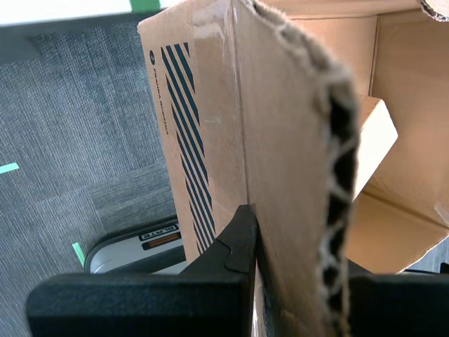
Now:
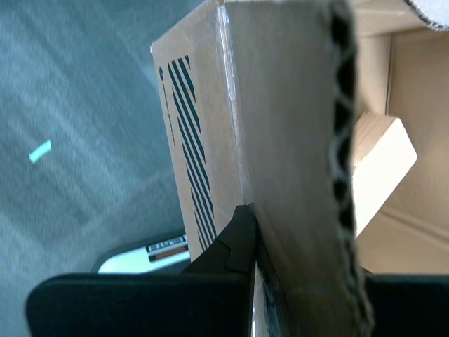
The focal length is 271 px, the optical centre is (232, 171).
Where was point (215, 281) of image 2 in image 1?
on the gripper
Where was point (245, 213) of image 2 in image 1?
on the gripper
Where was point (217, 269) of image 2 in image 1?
on the gripper
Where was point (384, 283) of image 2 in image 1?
on the gripper
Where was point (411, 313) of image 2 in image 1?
on the gripper
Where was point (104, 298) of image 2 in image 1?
on the gripper
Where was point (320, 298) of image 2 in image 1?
on the gripper
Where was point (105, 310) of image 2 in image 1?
on the gripper
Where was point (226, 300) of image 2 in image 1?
on the gripper
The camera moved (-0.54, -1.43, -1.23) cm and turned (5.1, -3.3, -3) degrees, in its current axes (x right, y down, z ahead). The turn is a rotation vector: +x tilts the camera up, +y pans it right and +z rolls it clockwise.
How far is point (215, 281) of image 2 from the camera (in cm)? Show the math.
In image 1: it moves with the camera, so can't triangulate
Depth by eye ≈ 3.1 cm
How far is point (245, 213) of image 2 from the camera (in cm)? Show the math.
In image 1: it moves with the camera, so can't triangulate
Depth by eye ≈ 9.0 cm
